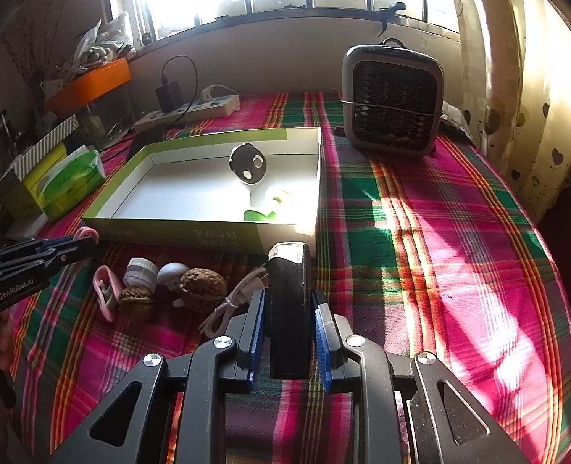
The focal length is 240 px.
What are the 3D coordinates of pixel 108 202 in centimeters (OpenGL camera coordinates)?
(-21.0, 3.7, -22.1)

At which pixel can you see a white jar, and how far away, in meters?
(139, 270), 0.147 meters

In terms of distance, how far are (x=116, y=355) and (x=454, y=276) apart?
0.872ft

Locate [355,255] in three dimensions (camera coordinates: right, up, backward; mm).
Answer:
(52, -17, -168)

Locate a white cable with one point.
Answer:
[234,302]

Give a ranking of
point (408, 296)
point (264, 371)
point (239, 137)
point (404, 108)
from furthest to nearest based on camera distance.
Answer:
point (239, 137) → point (404, 108) → point (408, 296) → point (264, 371)

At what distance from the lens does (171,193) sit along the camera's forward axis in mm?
243

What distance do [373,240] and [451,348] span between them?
0.335 ft

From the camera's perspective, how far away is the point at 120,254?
0.19 m

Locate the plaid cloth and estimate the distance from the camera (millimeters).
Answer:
[440,248], 163 millimeters

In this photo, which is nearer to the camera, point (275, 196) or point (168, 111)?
point (275, 196)

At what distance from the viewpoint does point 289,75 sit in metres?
0.48

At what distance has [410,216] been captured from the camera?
189mm

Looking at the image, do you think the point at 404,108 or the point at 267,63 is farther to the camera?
the point at 267,63

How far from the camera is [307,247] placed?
0.12 metres

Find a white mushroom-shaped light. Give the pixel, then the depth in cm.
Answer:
(173, 273), 14.5 cm

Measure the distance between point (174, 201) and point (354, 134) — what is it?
8.63 inches

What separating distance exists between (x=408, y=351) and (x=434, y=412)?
0.288ft

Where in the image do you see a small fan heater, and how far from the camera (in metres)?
[392,103], 0.209 metres

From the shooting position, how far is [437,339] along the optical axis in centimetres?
11.7

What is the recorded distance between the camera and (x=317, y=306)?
101 millimetres

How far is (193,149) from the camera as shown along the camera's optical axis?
275mm
